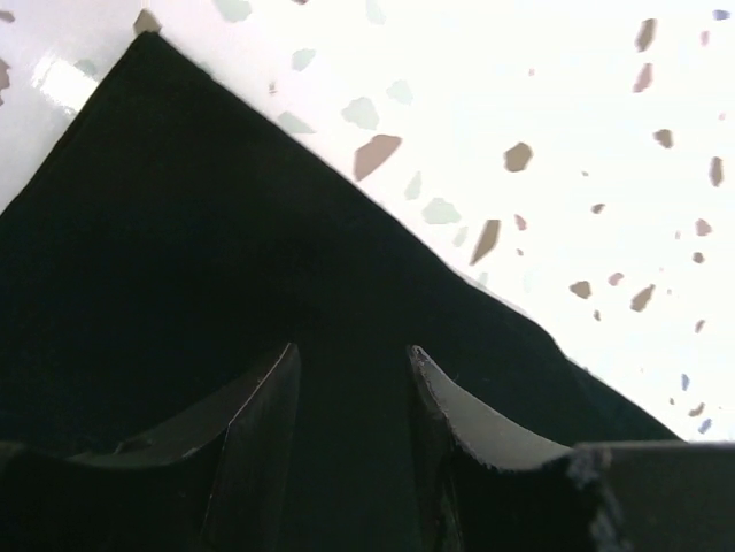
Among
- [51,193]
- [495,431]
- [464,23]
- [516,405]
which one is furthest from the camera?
[516,405]

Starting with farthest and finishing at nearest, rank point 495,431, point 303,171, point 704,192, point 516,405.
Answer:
point 704,192, point 516,405, point 303,171, point 495,431

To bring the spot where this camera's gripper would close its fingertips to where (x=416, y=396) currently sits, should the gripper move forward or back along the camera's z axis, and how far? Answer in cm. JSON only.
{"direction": "back", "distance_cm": 4.1}

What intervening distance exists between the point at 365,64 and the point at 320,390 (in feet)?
0.455

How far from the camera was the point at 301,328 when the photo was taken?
0.186 metres

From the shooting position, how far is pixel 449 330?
0.722 feet

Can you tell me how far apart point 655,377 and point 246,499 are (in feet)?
1.038

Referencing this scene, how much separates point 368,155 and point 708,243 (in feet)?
0.865

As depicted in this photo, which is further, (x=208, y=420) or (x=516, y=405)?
(x=516, y=405)

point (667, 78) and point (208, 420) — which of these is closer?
point (208, 420)

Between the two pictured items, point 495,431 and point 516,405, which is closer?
point 495,431

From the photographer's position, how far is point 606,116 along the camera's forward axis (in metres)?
0.246

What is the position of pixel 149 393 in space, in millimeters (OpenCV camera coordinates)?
(-83, 42, 163)

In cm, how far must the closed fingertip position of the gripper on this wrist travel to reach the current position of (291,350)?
2.1

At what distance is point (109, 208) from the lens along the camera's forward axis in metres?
0.149

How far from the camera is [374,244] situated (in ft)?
0.639

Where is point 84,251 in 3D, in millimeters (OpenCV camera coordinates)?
(-97, -10, 148)

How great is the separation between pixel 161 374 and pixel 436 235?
0.430 ft

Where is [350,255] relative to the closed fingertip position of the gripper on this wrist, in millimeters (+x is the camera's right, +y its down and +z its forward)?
(-2, -34, 42)

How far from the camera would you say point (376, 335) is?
7.98 inches

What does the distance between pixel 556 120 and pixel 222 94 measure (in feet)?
0.547

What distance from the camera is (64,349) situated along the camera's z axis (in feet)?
0.494

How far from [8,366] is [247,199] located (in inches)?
3.78

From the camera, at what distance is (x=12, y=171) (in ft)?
0.464

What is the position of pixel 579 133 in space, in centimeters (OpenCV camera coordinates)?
(11.0, -7.9, 24.0)

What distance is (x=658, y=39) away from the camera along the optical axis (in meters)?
0.253

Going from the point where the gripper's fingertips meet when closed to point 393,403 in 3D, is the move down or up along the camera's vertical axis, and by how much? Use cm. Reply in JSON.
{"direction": "down", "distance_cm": 3.4}
